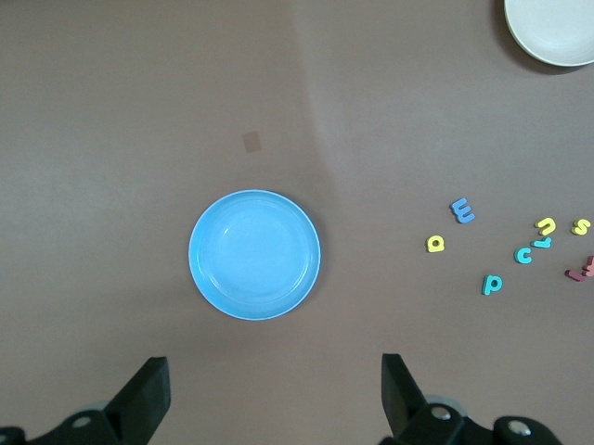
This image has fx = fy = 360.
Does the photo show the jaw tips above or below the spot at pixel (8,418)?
above
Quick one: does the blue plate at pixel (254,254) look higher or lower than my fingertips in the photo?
higher
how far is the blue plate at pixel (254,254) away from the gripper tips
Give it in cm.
39.9 cm
